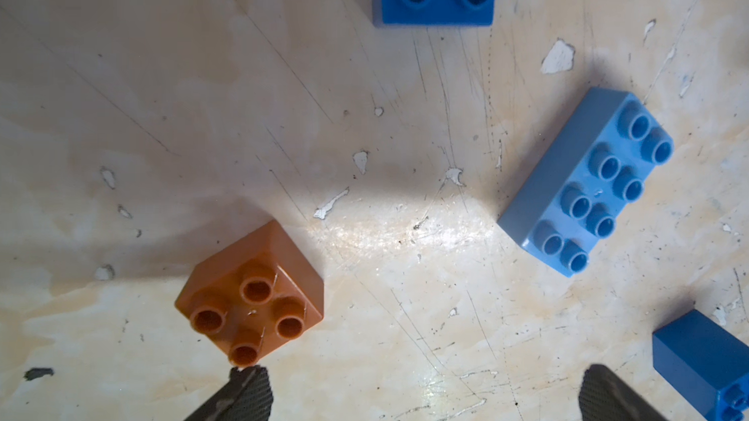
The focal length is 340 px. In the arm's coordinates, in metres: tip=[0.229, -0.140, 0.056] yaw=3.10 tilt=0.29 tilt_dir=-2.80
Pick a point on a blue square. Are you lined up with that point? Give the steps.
Blue square: at (605, 152)
Where the gripper would land: (390, 286)
Offset right in the picture ~ 0.073 m
Offset up in the picture ~ 0.053 m
Picture right, in the arm's axes = (cos(yaw), sin(yaw)) = (cos(3.10), sin(3.10)) = (-0.999, 0.042)
Picture up, in the arm's axes = (-sin(yaw), cos(yaw)) = (-0.042, -0.999)
Move = offset right * picture right + offset up * picture up = 0.073 * (-0.999, 0.042) + 0.053 * (-0.042, -0.999) = (-0.075, -0.050) m
Goal = tip + move = (0.229, -0.140) + (-0.075, -0.050) = (0.154, -0.190) m
Length of the move = sqrt((-0.075)**2 + (-0.050)**2) = 0.090 m
Lined up (within 0.02 m)? 0.090 >= 0.02, so no
